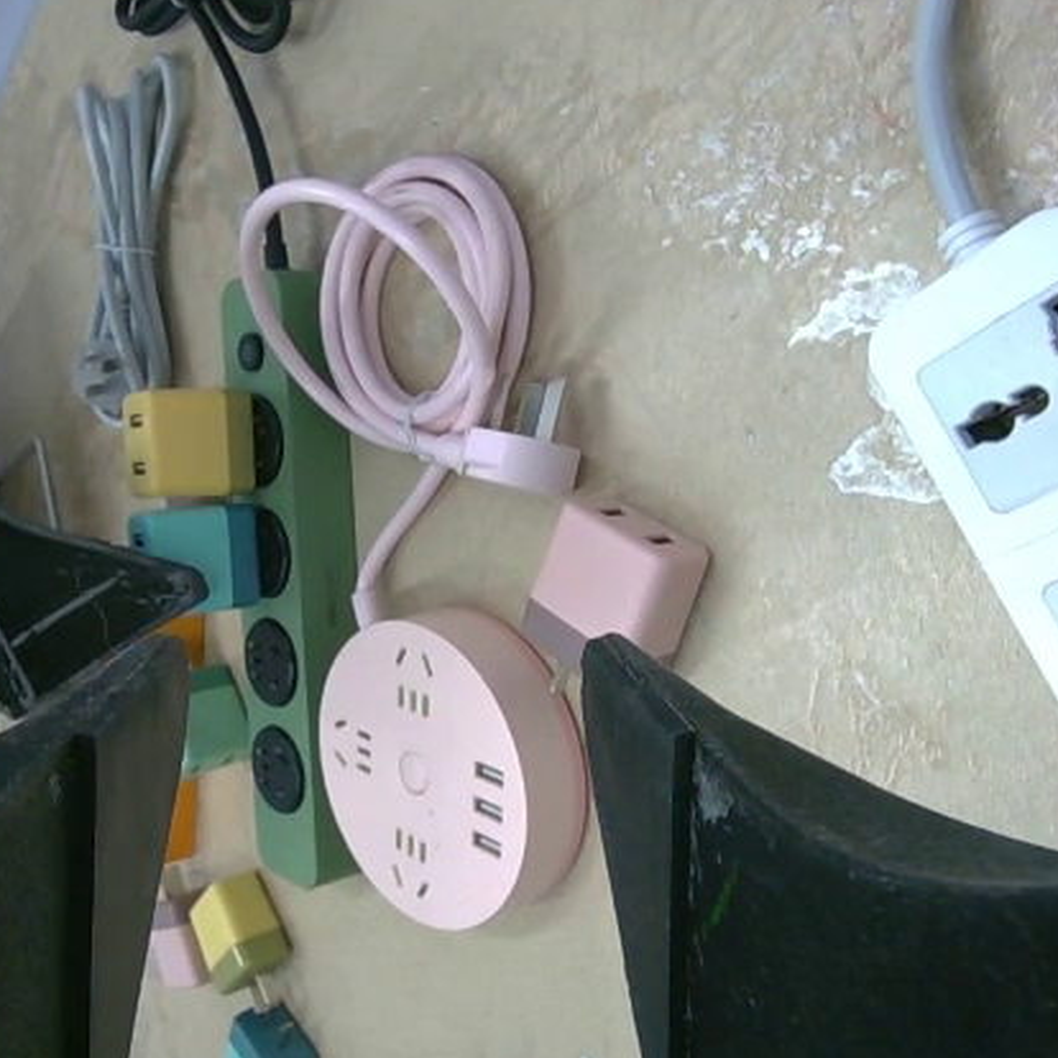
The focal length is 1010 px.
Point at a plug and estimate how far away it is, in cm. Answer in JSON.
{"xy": [617, 573], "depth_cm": 27.6}
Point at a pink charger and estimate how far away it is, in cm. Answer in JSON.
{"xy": [453, 765], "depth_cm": 33.1}
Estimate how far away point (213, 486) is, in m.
0.385
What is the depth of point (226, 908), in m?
0.475
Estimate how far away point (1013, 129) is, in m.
0.214
